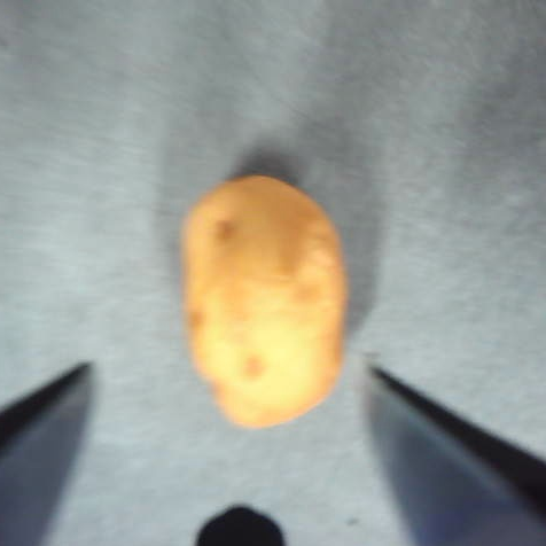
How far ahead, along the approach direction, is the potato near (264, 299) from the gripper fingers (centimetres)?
3.9 cm
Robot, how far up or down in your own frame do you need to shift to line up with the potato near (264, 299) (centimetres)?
0.3 cm up
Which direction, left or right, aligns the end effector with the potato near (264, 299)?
right
